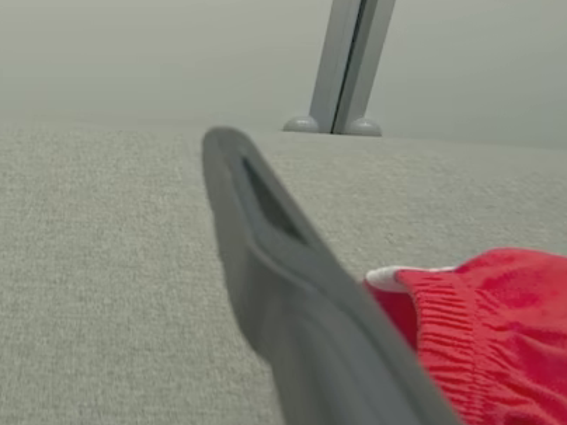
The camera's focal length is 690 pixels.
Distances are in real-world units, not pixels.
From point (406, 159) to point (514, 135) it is 44.1 cm.
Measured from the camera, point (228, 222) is 9.5 cm away.
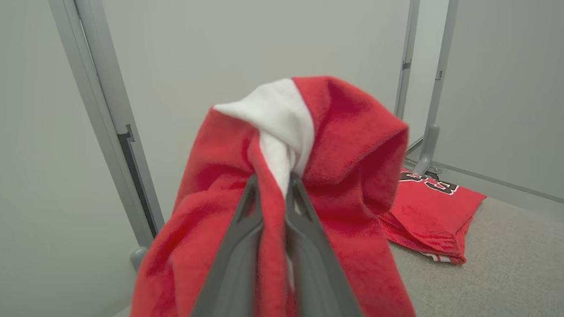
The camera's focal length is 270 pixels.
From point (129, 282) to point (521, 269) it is 69.5 cm.
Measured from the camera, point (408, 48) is 102.9 cm away.
